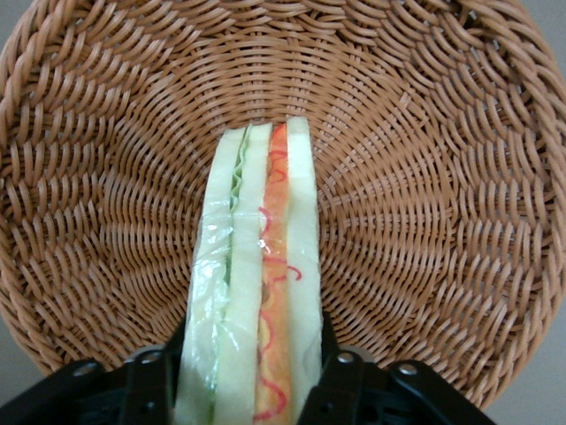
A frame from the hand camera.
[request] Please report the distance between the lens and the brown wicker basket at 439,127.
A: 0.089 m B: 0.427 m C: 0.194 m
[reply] C
